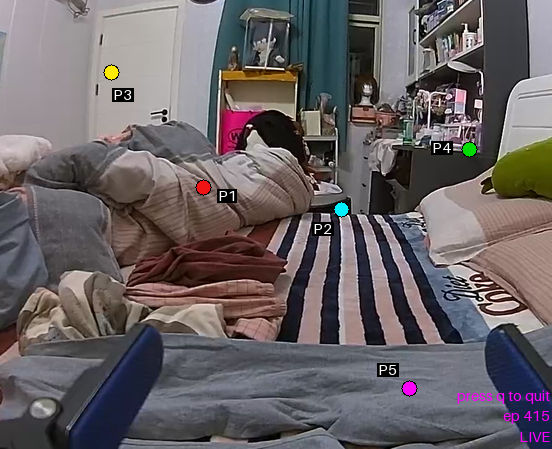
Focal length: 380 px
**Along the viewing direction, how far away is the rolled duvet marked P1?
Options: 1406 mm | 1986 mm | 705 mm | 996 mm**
996 mm

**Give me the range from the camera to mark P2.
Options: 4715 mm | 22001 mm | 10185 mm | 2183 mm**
2183 mm

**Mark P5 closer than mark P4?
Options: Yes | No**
Yes

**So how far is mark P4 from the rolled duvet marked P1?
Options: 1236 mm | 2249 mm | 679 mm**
1236 mm

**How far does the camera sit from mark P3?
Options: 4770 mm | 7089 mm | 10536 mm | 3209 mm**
3209 mm

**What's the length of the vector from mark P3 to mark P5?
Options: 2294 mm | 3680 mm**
3680 mm

